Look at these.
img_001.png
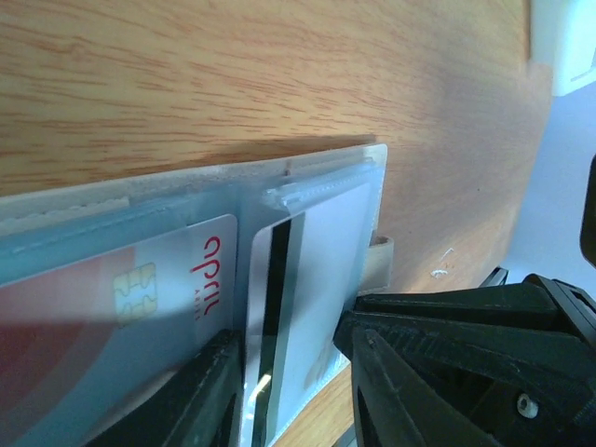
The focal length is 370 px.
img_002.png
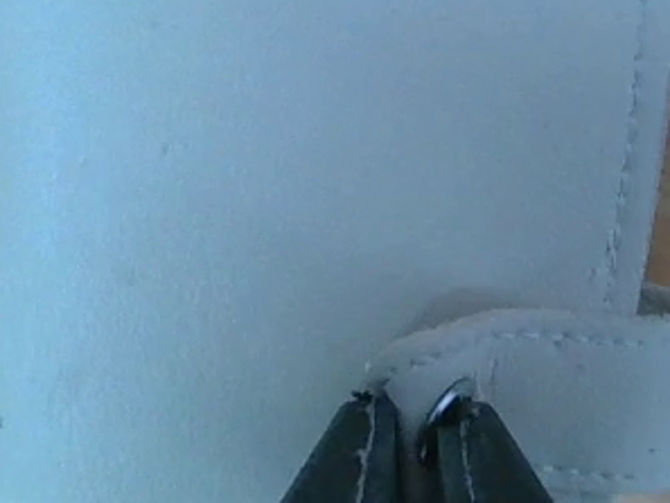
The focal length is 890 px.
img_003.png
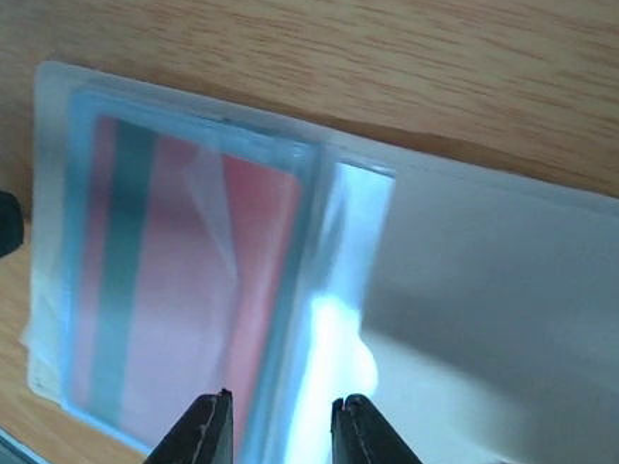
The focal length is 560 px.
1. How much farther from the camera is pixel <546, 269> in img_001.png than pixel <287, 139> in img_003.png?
47.0 cm
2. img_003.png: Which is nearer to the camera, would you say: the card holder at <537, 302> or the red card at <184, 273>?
the card holder
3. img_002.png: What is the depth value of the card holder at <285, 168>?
9.5 cm
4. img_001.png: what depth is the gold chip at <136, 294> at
6.7 cm
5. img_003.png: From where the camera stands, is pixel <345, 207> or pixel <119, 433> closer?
pixel <345, 207>
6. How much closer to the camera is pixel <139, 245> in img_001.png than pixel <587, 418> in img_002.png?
3.3 cm
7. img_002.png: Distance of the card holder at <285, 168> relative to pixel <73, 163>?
2.2 cm
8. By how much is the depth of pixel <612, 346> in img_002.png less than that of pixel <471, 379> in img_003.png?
2.0 cm
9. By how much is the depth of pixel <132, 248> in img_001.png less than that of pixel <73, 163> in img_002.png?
3.2 cm
